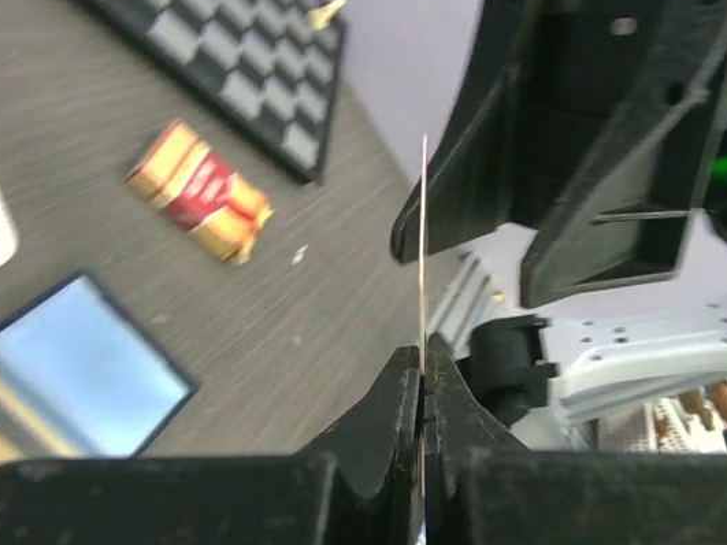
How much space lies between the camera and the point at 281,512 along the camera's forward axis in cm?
3.3

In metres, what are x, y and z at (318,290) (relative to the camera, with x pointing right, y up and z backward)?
(-0.040, -0.017, -0.553)

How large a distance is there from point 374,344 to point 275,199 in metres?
0.168

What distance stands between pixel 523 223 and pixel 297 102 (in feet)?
1.384

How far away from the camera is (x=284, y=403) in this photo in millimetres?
466

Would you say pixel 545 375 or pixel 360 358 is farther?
pixel 360 358

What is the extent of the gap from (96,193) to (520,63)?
314 millimetres

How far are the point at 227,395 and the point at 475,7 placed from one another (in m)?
0.540

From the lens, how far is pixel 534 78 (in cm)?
22.3

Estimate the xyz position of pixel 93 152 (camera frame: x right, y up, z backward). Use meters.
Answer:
(-0.184, 0.082, -0.430)

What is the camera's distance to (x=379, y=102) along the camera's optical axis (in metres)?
0.797

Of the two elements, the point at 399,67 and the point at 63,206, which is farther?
the point at 399,67

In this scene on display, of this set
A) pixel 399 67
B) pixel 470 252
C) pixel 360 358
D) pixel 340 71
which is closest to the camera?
pixel 360 358

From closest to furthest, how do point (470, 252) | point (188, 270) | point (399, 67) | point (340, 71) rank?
point (188, 270) → point (340, 71) → point (399, 67) → point (470, 252)

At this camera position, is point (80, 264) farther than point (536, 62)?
Yes

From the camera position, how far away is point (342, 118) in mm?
719

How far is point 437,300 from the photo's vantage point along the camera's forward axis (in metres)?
0.716

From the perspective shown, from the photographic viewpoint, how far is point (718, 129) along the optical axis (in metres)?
0.189

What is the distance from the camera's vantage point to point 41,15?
0.444m

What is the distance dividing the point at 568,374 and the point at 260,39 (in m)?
0.442

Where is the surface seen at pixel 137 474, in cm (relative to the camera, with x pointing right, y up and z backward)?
(-1.3, -1.2, -3.5)

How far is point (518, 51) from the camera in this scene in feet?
0.685

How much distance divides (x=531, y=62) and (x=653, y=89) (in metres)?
0.054
